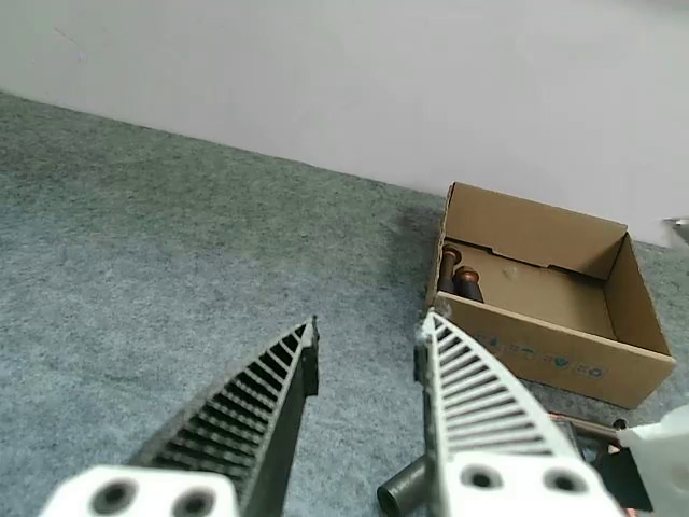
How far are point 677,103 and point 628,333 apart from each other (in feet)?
0.700

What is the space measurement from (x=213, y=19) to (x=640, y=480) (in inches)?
18.09

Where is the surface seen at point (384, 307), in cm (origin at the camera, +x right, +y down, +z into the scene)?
(3.1, 3.8, 36.5)

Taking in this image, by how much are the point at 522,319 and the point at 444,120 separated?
0.766 ft

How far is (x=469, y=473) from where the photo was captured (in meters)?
0.070

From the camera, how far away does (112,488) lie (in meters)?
0.071

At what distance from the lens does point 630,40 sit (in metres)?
0.397

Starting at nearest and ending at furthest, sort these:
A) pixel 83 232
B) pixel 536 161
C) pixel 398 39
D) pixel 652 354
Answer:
pixel 652 354, pixel 83 232, pixel 398 39, pixel 536 161

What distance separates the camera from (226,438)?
8.7cm

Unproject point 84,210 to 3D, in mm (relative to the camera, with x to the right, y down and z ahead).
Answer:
(-208, -38, 392)

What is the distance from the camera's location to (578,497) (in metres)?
0.066

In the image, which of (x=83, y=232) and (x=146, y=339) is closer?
(x=146, y=339)

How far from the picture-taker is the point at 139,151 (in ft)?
1.559

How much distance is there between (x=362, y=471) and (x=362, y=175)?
31.9cm

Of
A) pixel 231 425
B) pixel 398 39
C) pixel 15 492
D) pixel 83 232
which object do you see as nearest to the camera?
pixel 231 425

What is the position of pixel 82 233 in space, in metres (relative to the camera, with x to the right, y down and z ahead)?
(-0.199, -0.018, 0.371)

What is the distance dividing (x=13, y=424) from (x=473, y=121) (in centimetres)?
42.0

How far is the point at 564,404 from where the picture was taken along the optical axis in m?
0.323

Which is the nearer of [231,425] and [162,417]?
[231,425]

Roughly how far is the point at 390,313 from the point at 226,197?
188mm

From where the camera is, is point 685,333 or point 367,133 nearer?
point 685,333

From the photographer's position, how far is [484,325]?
12.38 inches

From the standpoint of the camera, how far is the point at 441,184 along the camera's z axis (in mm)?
503
